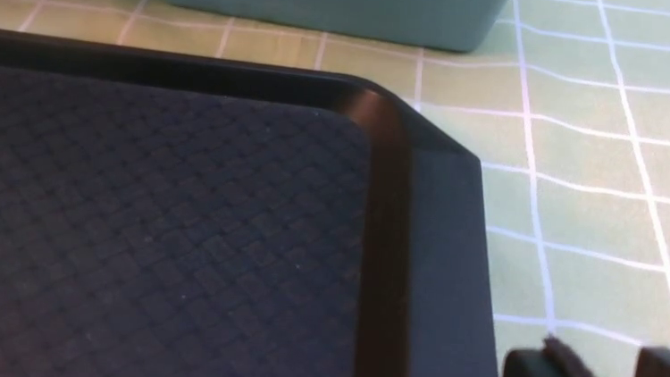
Along the camera's viewing axis, the point at (540, 299) is 10.5 in out.
The point at (637, 256) sits 11.1 in from the camera.
The camera sees the point at (454, 29) at a depth of 14.2 in.
